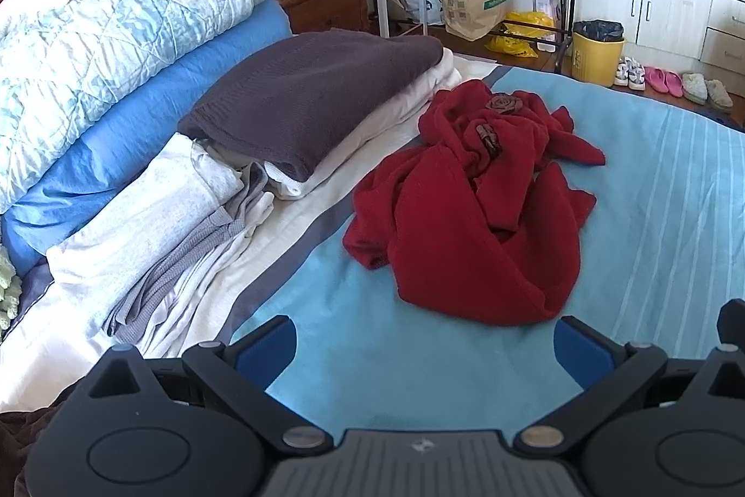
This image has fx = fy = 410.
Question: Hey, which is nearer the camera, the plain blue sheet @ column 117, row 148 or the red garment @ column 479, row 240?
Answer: red garment

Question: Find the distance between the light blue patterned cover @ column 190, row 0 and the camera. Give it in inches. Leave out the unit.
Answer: 19.7

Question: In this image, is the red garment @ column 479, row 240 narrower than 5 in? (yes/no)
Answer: no

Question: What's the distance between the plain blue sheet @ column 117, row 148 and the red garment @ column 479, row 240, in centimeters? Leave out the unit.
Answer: 55.0

